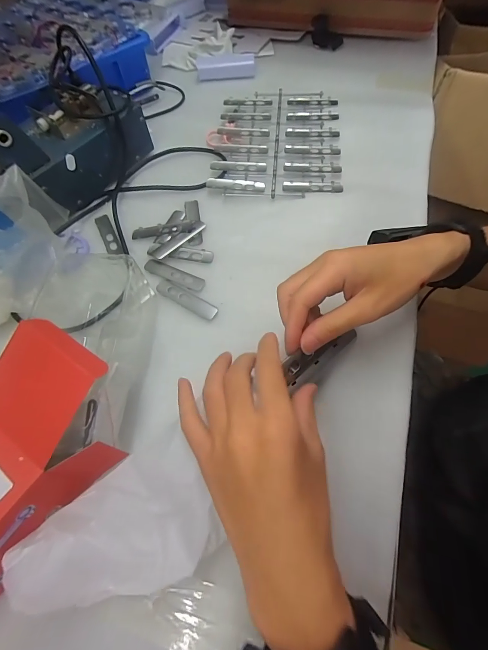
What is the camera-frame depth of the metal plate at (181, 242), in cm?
40.2
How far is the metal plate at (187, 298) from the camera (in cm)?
36.1
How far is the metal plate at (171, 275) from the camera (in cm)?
37.8
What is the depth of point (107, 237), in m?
0.415
